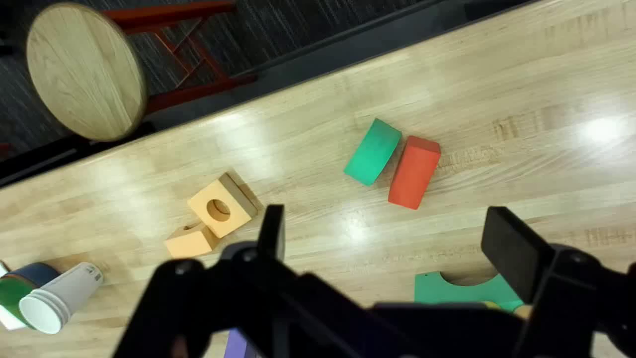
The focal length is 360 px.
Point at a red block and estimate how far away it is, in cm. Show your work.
Pixel: (415, 171)
Edge pixels: (402, 206), (426, 139)
Size in pixels = sqrt((426 - 402)^2 + (206 - 139)^2) = 71 px
True size ≈ 8.2 cm
Depth = focal length * true size / size in pixels = 360 * 8.2 / 71 = 41.6 cm
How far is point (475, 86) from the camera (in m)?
0.397
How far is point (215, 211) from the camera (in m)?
0.546
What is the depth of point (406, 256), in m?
0.512
